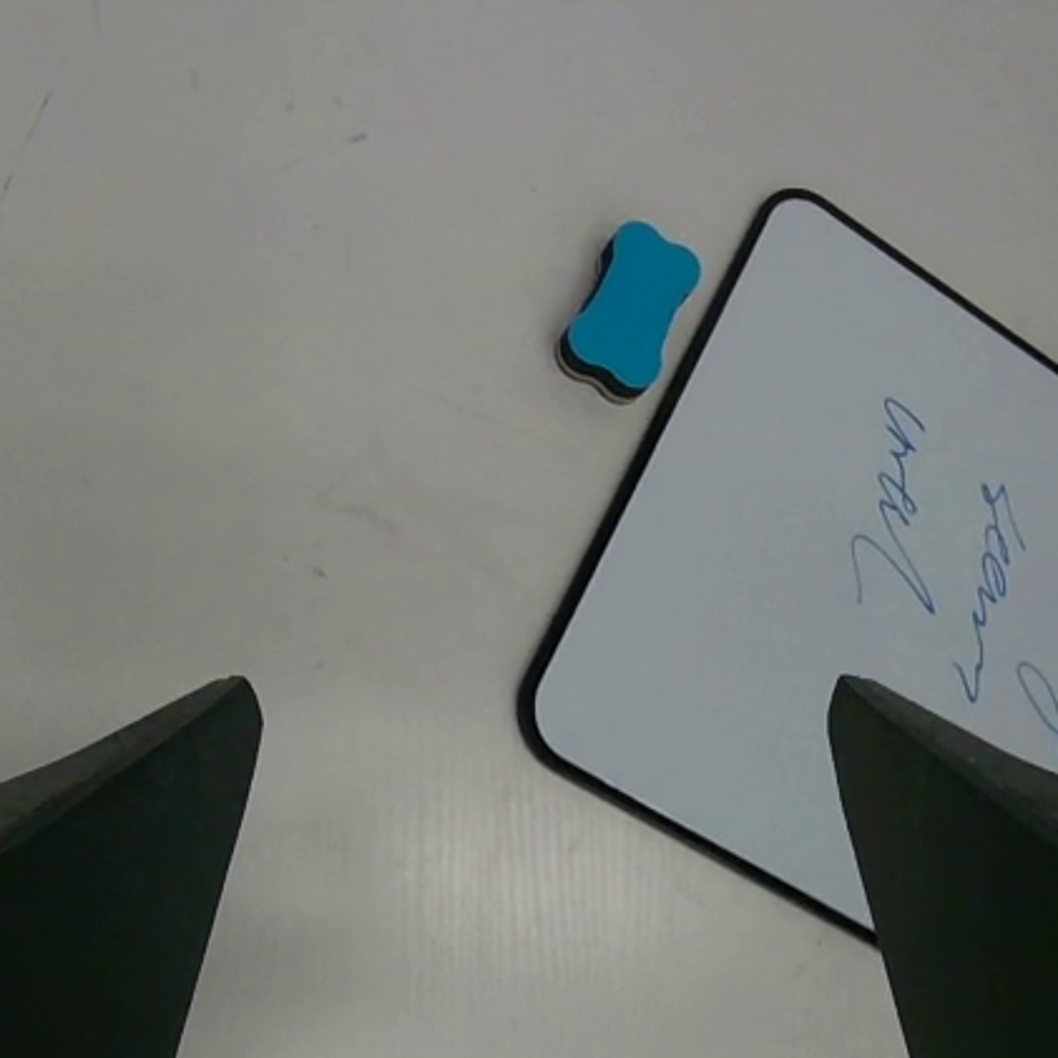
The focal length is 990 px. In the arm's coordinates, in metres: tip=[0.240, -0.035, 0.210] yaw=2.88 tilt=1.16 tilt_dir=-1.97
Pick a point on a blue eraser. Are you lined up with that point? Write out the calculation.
Blue eraser: pixel (614, 338)
Spot straight below the gripper: (372, 781)
Gap right in the image ≈ 0.088 m
Gap up in the image ≈ 0.176 m
Image right, in the arm's axes = (cos(yaw), sin(yaw)) = (cos(2.88), sin(2.88)) = (-0.966, 0.259)
Image up, in the arm's axes = (-sin(yaw), cos(yaw)) = (-0.259, -0.966)
Move = gap right × image right + gap up × image up = 0.088 × (-0.966, 0.259) + 0.176 × (-0.259, -0.966) = (-0.131, -0.147) m
New position = tip + move = (0.240, -0.035) + (-0.131, -0.147) = (0.109, -0.182) m
Length of the move = √((-0.131)² + (-0.147)²) = 0.197 m
Lined up (within 0.02 m)? 0.197 ≥ 0.02, so no
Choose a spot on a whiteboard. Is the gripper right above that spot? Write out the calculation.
Whiteboard: pixel (873, 488)
Spot straight below the gripper: (372, 781)
Gap right in the image ≈ 0.212 m
Gap up in the image ≈ 0.129 m
Image right, in the arm's axes = (cos(yaw), sin(yaw)) = (cos(2.88), sin(2.88)) = (-0.966, 0.259)
Image up, in the arm's axes = (-sin(yaw), cos(yaw)) = (-0.259, -0.966)
Move = gap right × image right + gap up × image up = 0.212 × (-0.966, 0.259) + 0.129 × (-0.259, -0.966) = (-0.238, -0.070) m
New position = tip + move = (0.240, -0.035) + (-0.238, -0.070) = (0.002, -0.105) m
Length of the move = √((-0.238)² + (-0.070)²) = 0.248 m
Lined up (within 0.02 m)? 0.248 ≥ 0.02, so no
